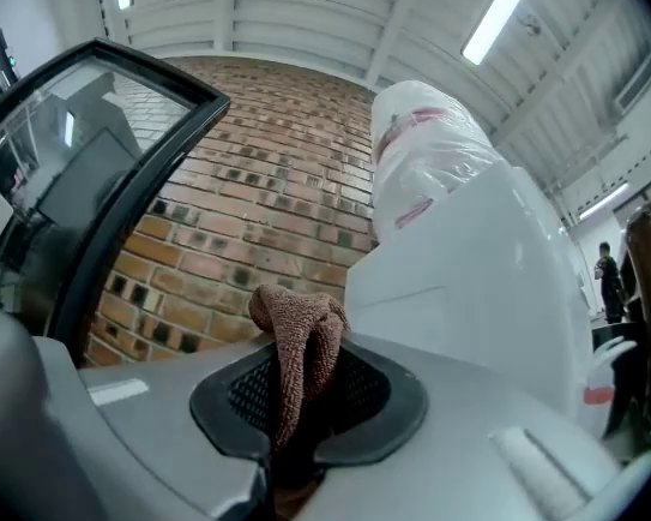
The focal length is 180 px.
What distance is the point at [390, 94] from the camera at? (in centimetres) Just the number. 33.4
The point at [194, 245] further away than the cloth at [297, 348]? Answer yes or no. yes
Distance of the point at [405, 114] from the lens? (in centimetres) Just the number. 28.0
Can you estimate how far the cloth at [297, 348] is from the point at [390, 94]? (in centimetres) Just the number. 54.5
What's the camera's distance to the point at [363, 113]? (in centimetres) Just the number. 86.7
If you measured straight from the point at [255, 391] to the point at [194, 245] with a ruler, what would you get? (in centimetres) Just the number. 44.9
